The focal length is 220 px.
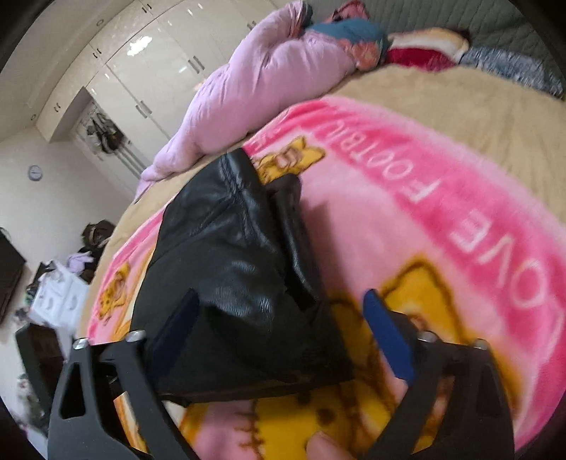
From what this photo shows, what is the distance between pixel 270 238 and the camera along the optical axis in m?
0.17

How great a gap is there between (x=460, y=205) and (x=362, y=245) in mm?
115

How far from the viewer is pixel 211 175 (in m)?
0.24

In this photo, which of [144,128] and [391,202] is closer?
[391,202]

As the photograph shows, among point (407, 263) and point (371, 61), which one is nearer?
point (407, 263)

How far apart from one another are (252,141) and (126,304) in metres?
0.55

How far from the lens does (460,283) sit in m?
0.12

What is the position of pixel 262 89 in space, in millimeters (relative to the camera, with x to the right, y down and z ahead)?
(-60, -453, 582)

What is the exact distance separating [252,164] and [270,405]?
24.0 cm

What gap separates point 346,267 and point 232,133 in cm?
68.5

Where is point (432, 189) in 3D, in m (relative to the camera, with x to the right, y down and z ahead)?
(0.165, -0.047, 0.191)

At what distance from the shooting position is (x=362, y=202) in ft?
0.77

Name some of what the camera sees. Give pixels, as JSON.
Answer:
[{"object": "cluttered dresser", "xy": [60, 294]}]

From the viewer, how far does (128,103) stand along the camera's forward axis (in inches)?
68.76

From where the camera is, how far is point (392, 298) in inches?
6.05

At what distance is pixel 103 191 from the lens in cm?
244.3

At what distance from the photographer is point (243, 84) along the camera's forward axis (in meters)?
0.57

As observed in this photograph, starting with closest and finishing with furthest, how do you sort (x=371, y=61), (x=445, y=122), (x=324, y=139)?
(x=445, y=122) → (x=324, y=139) → (x=371, y=61)
